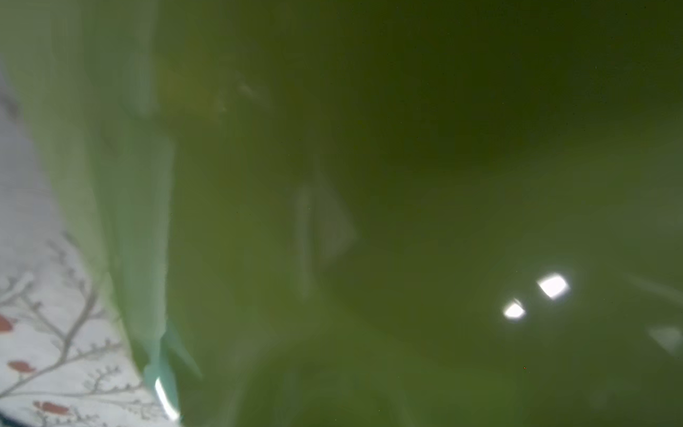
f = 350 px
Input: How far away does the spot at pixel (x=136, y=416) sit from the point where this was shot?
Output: ~0.117 m
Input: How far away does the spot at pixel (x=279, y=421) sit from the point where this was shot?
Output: ~0.071 m
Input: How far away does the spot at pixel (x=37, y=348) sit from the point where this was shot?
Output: ~0.088 m
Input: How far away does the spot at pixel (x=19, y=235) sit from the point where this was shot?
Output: ~0.061 m
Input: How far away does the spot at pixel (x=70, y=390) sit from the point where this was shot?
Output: ~0.105 m
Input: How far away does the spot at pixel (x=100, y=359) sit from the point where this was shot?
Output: ~0.091 m
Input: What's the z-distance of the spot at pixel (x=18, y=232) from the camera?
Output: ~0.060 m
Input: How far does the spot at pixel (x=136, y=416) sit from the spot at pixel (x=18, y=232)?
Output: ~0.085 m
